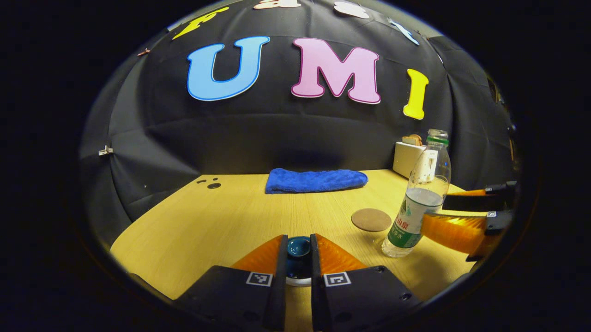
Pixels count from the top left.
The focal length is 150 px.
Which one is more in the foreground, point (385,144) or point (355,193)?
Point (355,193).
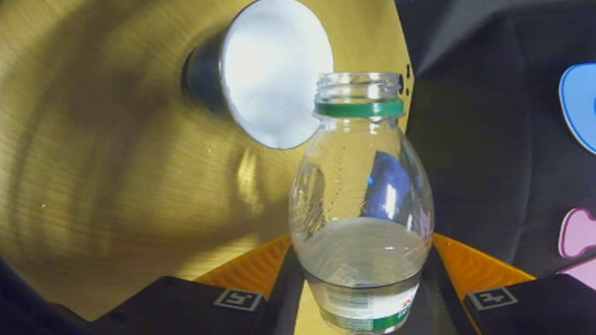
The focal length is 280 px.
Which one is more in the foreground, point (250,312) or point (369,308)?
Point (250,312).
